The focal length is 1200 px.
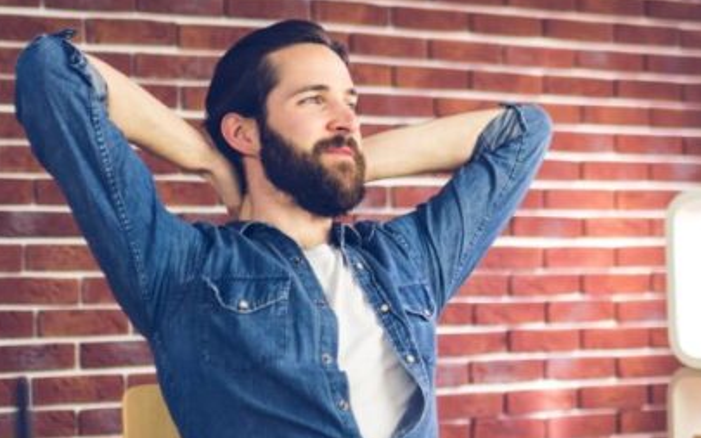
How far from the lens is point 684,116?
11.5ft

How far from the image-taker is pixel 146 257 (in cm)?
162

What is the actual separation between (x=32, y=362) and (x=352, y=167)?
125 centimetres

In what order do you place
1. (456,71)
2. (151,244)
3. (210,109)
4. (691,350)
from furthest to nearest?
(456,71), (691,350), (210,109), (151,244)

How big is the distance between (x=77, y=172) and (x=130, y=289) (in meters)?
0.18

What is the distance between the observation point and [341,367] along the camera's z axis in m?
1.67

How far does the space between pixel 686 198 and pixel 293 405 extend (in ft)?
4.51

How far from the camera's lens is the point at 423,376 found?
1715mm

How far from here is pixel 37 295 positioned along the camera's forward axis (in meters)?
2.71

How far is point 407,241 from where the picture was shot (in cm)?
186

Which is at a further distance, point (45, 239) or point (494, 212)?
point (45, 239)

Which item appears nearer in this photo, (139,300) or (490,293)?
(139,300)

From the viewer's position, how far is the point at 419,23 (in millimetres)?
3150

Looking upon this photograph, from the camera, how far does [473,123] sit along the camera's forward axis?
6.82 feet

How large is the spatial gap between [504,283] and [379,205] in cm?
43

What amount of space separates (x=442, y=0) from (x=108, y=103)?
166 cm

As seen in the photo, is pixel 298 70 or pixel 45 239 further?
pixel 45 239

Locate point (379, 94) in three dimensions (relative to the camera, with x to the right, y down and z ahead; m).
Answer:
(0.07, -0.32, 3.08)

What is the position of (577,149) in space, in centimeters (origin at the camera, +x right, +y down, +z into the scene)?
(62, -19, 334)

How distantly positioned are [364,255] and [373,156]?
288mm

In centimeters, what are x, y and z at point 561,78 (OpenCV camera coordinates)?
(58, -39, 333)

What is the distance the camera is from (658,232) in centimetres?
345

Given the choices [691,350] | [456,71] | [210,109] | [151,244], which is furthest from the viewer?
[456,71]
